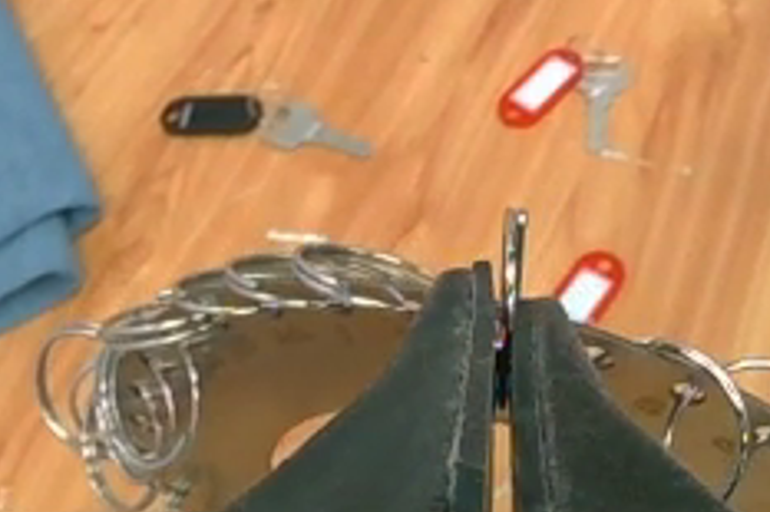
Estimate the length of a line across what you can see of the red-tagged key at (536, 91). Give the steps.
Real size ≈ 4.8 cm
Edge pixels: (506, 123), (576, 52)
Size in the image = sqrt((576 - 506)^2 + (123 - 52)^2) = 100 px
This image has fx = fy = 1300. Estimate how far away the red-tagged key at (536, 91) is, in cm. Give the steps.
Distance = focal length * real size / size in the image = 1300 * 4.8 / 100 = 62.4 cm
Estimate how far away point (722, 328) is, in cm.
52.1
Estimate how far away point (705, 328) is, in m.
0.522
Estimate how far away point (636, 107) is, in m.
0.585
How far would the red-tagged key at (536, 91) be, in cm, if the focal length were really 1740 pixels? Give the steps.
Distance = focal length * real size / size in the image = 1740 * 4.8 / 100 = 83.5 cm
